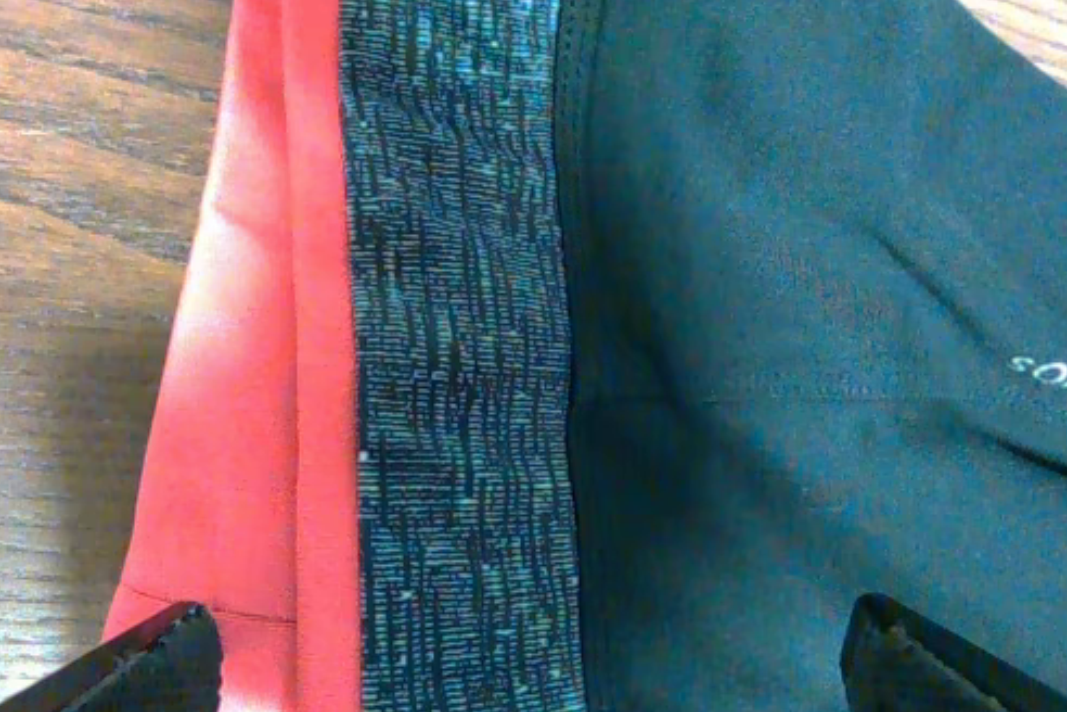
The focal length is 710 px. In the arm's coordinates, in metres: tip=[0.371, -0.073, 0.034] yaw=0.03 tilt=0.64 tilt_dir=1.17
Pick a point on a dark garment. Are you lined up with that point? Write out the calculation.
Dark garment: pixel (885, 246)
Going straight down, the gripper lands at: (457, 592)
Offset right in the image ≈ 0.110 m
Offset up in the image ≈ 0.079 m
Image right, in the arm's axes = (cos(yaw), sin(yaw)) = (cos(0.03), sin(0.03)) = (1.000, 0.030)
Image up, in the arm's axes = (-sin(yaw), cos(yaw)) = (-0.030, 1.000)
Move = offset right × image right + offset up × image up = 0.110 × (1.000, 0.030) + 0.079 × (-0.030, 1.000) = (0.108, 0.082) m
New position = tip + move = (0.371, -0.073) + (0.108, 0.082) = (0.479, 0.009) m
Distance to move = √(0.108² + 0.082²) = 0.136 m
Lined up (within 0.02 m)? 0.136 ≥ 0.02, so no
